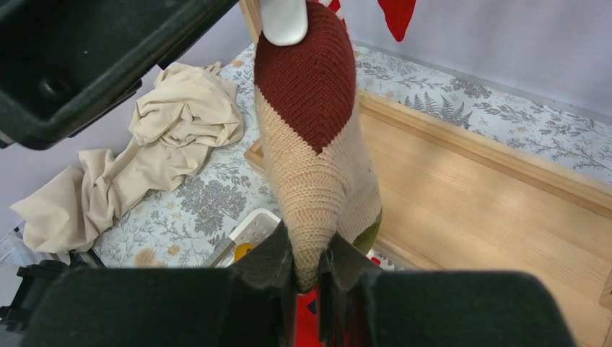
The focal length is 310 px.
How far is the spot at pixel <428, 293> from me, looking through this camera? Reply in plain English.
From the viewpoint of this photo, the spot at pixel <428, 293> is 3.2 centimeters away.
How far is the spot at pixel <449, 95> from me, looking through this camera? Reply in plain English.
From the viewpoint of this photo, the spot at pixel <449, 95> is 60.8 centimeters away.
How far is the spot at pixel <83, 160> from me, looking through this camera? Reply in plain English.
From the viewpoint of this photo, the spot at pixel <83, 160> is 66.1 centimeters away.
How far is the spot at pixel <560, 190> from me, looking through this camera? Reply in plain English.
From the viewpoint of this photo, the spot at pixel <560, 190> is 44.9 centimeters away.
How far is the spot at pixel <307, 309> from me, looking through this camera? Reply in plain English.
From the viewpoint of this photo, the spot at pixel <307, 309> is 36.2 centimeters away.
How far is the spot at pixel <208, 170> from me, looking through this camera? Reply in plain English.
From the viewpoint of this photo, the spot at pixel <208, 170> is 62.2 centimeters away.
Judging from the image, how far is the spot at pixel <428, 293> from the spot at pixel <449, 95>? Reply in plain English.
Going straight from the spot at pixel <428, 293> to the spot at pixel <449, 95> covers 65.5 centimeters.
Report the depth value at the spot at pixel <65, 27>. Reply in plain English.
The estimated depth of the spot at pixel <65, 27> from the camera is 7.7 centimeters.
